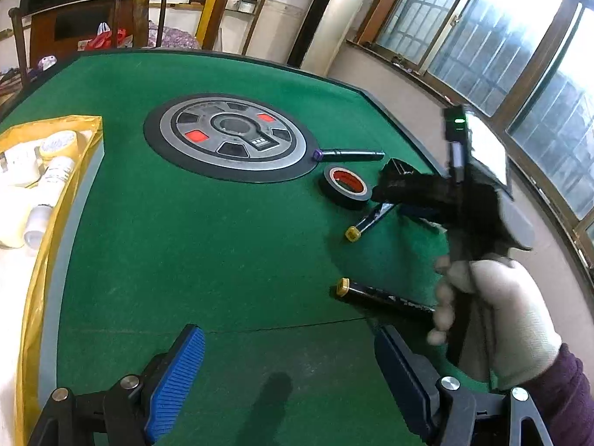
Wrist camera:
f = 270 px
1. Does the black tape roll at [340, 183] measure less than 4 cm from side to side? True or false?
false
